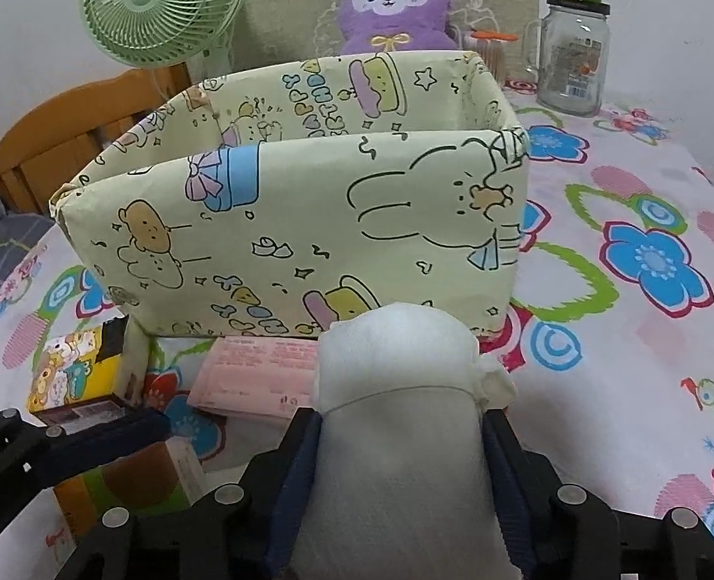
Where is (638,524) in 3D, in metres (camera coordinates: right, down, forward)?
(0.060, 0.050, 0.058)

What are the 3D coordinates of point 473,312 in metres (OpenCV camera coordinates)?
(0.046, 0.009, 0.151)

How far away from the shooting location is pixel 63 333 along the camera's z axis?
0.736 feet

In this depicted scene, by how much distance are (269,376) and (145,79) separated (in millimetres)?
662

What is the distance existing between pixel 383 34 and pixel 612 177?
0.948 feet

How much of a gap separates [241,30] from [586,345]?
641mm

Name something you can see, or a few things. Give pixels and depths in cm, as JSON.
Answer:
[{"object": "white soft pouch", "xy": [403, 456], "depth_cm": 9.5}, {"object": "yellow cartoon pack", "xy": [77, 367], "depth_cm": 16.4}, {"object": "floral tablecloth", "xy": [647, 393], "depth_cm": 13.4}, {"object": "purple plush toy", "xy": [397, 1], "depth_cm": 36.8}, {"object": "pink flat pack", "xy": [257, 372], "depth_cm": 16.6}, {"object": "pale yellow cartoon-print fabric box", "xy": [301, 225], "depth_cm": 13.0}]

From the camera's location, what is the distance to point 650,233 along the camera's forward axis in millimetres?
208

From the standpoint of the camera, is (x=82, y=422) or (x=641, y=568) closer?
(x=641, y=568)

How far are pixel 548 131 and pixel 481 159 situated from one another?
295 mm

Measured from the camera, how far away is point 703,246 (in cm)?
19.3

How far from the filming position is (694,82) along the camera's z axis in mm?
362

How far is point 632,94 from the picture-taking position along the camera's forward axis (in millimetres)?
423

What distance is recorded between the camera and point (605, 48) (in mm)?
304

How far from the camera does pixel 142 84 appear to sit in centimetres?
56.1

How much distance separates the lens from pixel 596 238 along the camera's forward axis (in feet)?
0.691

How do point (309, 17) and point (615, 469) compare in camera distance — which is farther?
point (309, 17)
